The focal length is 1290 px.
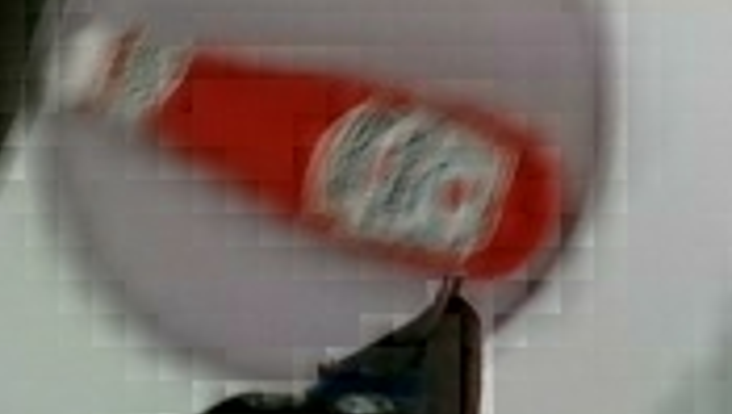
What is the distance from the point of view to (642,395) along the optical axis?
0.57 meters

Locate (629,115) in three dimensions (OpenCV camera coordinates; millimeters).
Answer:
(117, -40, 564)

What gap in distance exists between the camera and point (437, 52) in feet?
1.88

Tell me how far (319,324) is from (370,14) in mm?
139

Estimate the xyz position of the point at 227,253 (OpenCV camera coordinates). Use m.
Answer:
(-0.060, 0.020, 0.588)

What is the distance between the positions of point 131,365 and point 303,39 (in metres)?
0.16

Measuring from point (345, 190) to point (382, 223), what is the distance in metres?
0.02

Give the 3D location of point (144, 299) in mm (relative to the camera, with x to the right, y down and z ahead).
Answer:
(-97, 40, 597)

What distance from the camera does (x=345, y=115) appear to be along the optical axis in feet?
1.83

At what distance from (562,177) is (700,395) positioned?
11.5cm

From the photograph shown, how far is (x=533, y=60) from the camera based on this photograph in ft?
1.86

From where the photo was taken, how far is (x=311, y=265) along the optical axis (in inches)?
22.95

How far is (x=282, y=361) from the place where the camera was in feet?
1.93

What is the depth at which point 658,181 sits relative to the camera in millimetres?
564

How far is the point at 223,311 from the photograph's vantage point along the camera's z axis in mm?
590

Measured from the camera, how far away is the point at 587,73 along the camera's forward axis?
22.17 inches

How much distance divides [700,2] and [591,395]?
0.18 meters

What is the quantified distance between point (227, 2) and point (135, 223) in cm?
10.7
